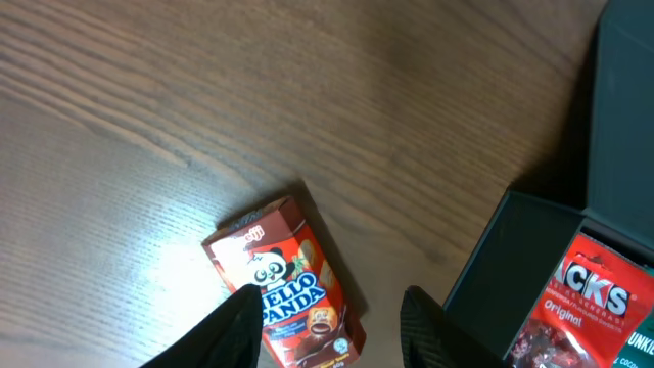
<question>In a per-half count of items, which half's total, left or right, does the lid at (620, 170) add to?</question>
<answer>right</answer>
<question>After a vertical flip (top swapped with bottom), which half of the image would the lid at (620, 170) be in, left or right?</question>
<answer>right</answer>
